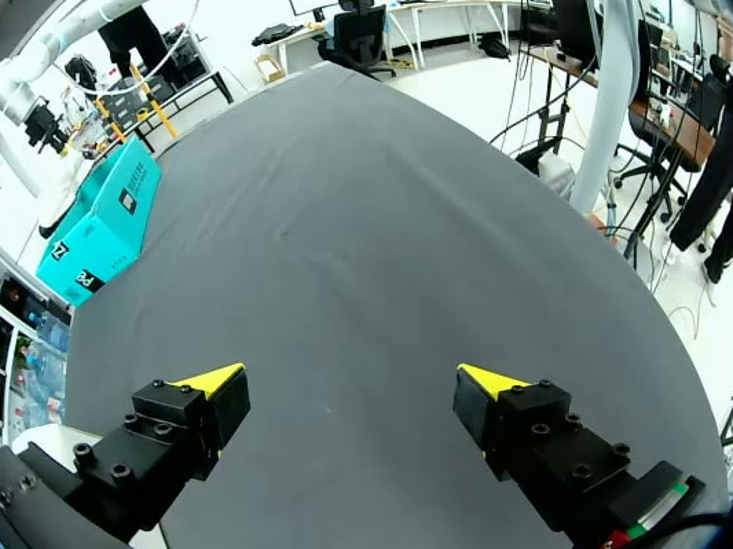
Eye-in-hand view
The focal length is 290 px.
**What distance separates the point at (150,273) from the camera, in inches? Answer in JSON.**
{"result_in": 17.0}

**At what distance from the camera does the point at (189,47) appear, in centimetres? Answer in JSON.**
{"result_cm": 160.5}

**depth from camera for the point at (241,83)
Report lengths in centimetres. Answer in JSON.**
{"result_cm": 242.4}

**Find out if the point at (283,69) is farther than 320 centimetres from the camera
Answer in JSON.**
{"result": false}

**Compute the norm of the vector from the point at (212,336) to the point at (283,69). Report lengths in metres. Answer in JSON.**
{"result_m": 2.680}

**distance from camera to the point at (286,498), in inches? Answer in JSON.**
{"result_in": 8.3}

